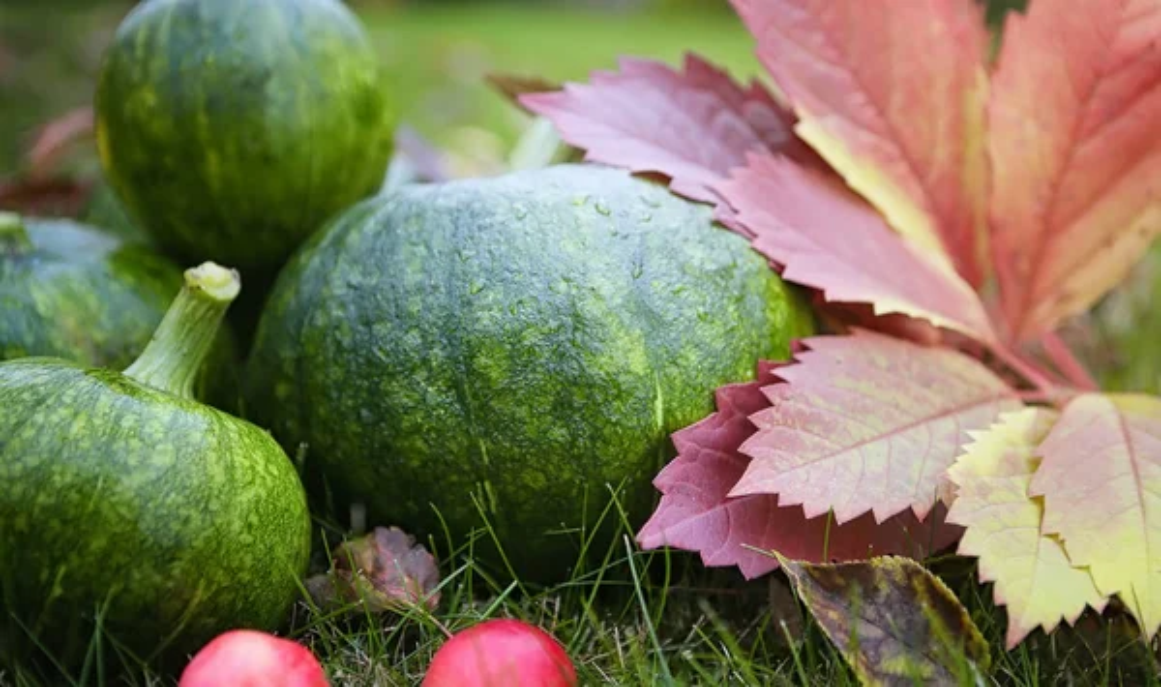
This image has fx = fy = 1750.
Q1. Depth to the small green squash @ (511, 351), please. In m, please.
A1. I'd estimate 0.467 m.

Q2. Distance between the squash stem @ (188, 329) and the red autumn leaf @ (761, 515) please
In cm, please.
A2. That's roughly 16.1 cm.

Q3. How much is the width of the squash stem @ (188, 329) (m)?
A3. Best guess: 0.015 m.

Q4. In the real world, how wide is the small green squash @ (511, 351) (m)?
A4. That'd be about 0.152 m.

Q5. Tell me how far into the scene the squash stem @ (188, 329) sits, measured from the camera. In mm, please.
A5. Estimated at 471 mm.

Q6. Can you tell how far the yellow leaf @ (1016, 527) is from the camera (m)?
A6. I'd estimate 0.440 m.

